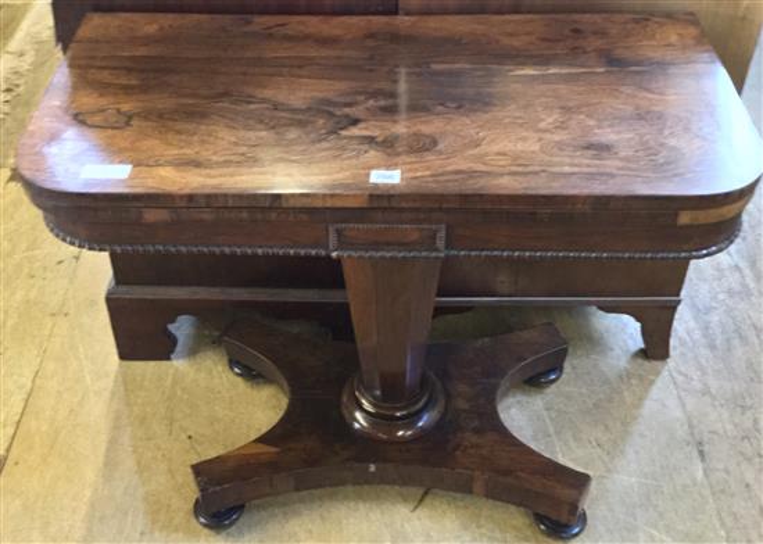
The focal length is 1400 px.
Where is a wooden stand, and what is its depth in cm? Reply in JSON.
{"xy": [393, 408], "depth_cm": 217.4}
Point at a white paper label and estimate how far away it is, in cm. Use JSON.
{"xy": [106, 171], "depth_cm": 176.5}
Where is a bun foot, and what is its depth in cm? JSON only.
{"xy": [561, 528], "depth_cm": 213.0}
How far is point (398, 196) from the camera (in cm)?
173.1
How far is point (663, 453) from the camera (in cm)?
226.1
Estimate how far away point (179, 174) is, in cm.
176.4
